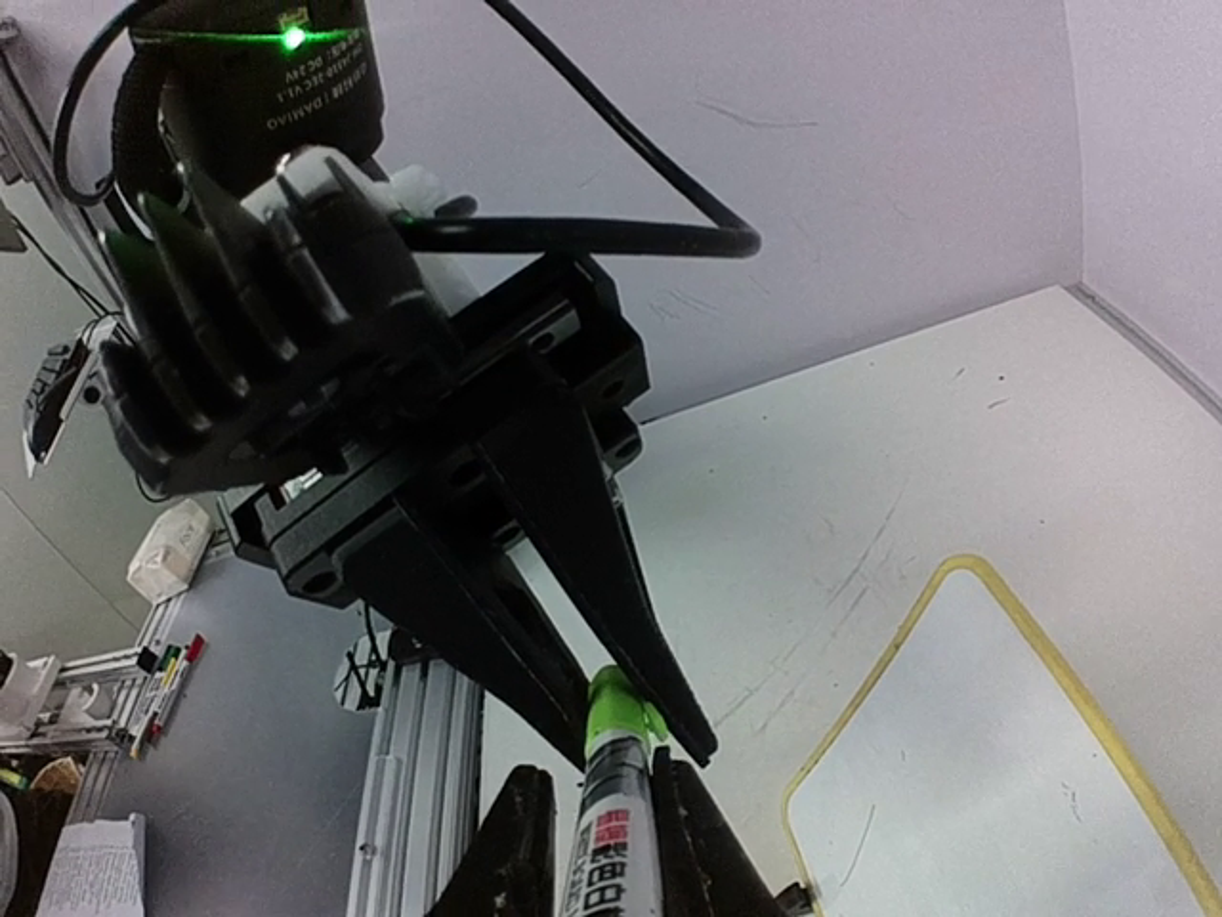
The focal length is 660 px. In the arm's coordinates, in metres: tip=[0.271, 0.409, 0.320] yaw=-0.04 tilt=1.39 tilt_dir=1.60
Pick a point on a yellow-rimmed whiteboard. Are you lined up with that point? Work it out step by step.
Yellow-rimmed whiteboard: pixel (974, 784)
Spot straight below the gripper: (612, 788)
Gap right in the picture ≈ 0.095 m
Gap up in the picture ≈ 0.044 m
Picture right, in the arm's axes = (cos(yaw), sin(yaw)) = (cos(-0.04), sin(-0.04)) = (0.999, -0.040)
Picture up, in the arm's axes = (-sin(yaw), cos(yaw)) = (0.040, 0.999)
Move = gap right × picture right + gap up × picture up = 0.095 × (0.999, -0.040) + 0.044 × (0.040, 0.999) = (0.097, 0.040) m
Goal = tip + move = (0.271, 0.409) + (0.097, 0.040) = (0.368, 0.449) m
Distance to move = √(0.097² + 0.040²) = 0.105 m
Lined up (within 0.02 m)? 0.105 ≥ 0.02, so no
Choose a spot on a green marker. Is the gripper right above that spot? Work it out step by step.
Green marker: pixel (613, 864)
Spot straight below the gripper: (612, 788)
Gap right in the picture ≈ 0.007 m
Gap up in the picture ≈ -0.020 m
Picture right, in the arm's axes = (cos(yaw), sin(yaw)) = (cos(-0.04), sin(-0.04)) = (0.999, -0.040)
Picture up, in the arm's axes = (-sin(yaw), cos(yaw)) = (0.040, 0.999)
Move = gap right × picture right + gap up × picture up = 0.007 × (0.999, -0.040) + (-0.020) × (0.040, 0.999) = (0.006, -0.020) m
Goal = tip + move = (0.271, 0.409) + (0.006, -0.020) = (0.277, 0.389) m
Distance to move = √(0.006² + (-0.020)²) = 0.021 m
Lined up (within 0.02 m)? 0.021 ≥ 0.02, so no
